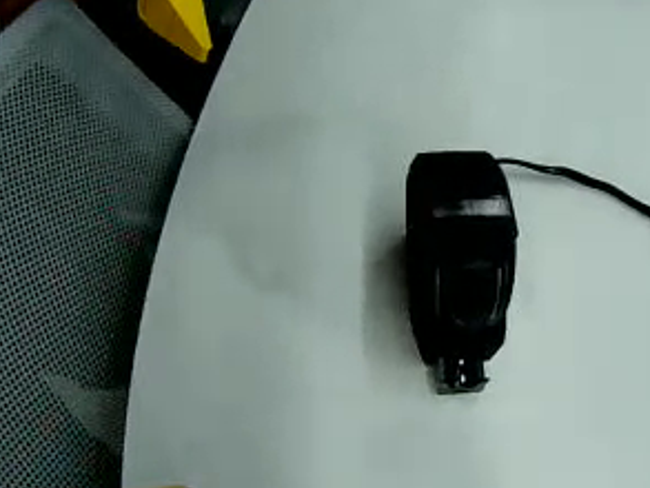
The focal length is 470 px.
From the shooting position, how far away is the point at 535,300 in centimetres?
24.0

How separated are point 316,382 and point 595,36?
1.277 feet

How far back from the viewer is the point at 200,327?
10.42 inches

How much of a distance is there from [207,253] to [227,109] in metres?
0.129

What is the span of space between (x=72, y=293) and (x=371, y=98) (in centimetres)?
24.8

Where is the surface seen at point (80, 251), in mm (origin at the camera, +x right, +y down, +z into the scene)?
(-161, 2, 278)

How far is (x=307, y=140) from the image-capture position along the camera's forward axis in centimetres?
32.5

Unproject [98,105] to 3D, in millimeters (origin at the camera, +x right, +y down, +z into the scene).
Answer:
(-163, -96, 294)

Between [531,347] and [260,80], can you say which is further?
[260,80]

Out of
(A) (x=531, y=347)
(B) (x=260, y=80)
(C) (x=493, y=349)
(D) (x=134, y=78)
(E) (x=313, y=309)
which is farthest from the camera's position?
(B) (x=260, y=80)

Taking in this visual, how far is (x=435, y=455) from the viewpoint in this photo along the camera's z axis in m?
0.208

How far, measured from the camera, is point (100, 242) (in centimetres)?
29.2

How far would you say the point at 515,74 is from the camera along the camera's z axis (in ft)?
1.104

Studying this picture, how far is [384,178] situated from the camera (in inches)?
11.72

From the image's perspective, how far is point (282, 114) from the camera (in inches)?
13.51

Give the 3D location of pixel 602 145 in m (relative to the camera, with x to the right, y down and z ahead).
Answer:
(0.194, -0.075, 0.289)

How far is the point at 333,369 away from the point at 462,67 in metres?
0.255

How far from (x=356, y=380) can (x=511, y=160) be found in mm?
169

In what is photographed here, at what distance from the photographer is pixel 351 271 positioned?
267 millimetres

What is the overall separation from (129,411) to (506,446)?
0.209 metres

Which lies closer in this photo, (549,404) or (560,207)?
(549,404)

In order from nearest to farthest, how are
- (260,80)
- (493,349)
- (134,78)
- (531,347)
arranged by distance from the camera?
(493,349) → (531,347) → (134,78) → (260,80)

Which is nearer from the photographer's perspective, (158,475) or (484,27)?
(158,475)
